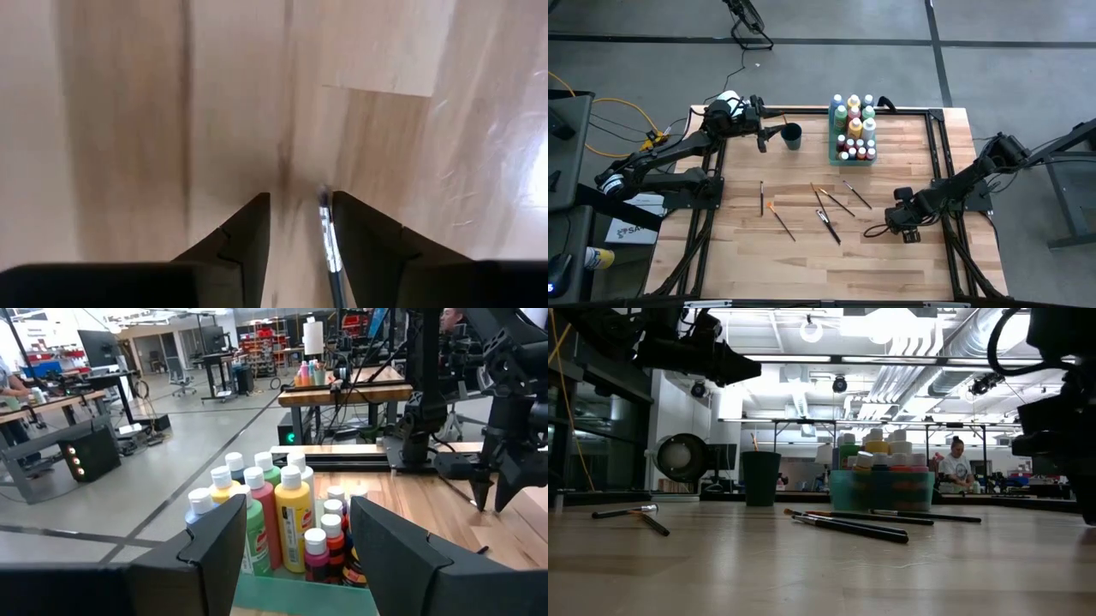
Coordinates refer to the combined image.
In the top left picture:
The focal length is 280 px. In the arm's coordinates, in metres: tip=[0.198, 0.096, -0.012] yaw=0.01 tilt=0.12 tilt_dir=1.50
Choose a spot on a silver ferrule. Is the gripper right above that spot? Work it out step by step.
Silver ferrule: at (326, 230)
Where the gripper would land: (306, 200)
Error right in the picture ~ 0.008 m
Error up in the picture ~ -0.012 m
Picture right, in the arm's axes = (cos(yaw), sin(yaw)) = (cos(0.01), sin(0.01)) = (1.000, 0.010)
Picture up, in the arm's axes = (-sin(yaw), cos(yaw)) = (-0.010, 1.000)
Move = error right * picture right + error up * picture up = 0.008 * (1.000, 0.010) + (-0.012) * (-0.010, 1.000) = (0.008, -0.012) m
Goal = tip + move = (0.198, 0.096) + (0.008, -0.012) = (0.206, 0.084) m
Distance to move = sqrt(0.008**2 + (-0.012)**2) = 0.014 m
Lined up (within 0.02 m)? 0.014 < 0.02, so yes
